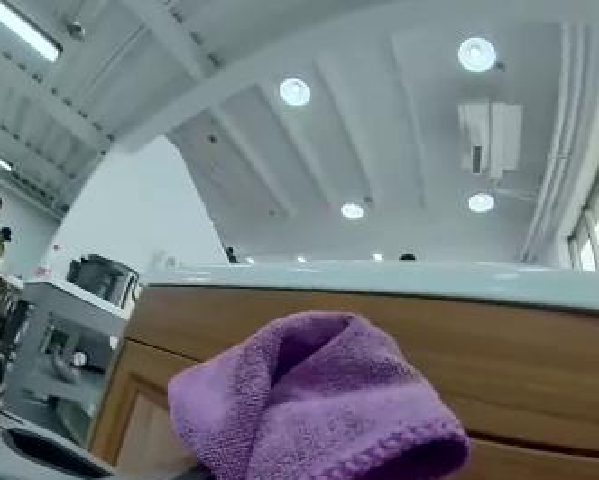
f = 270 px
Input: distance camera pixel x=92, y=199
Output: 264.5 centimetres.
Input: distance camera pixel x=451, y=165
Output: 515.9 centimetres.
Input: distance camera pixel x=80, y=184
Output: 372.7 centimetres.
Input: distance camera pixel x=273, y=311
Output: 20.3 centimetres.
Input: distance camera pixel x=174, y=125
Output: 257.8 centimetres.
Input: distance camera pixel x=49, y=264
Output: 111.5 centimetres.
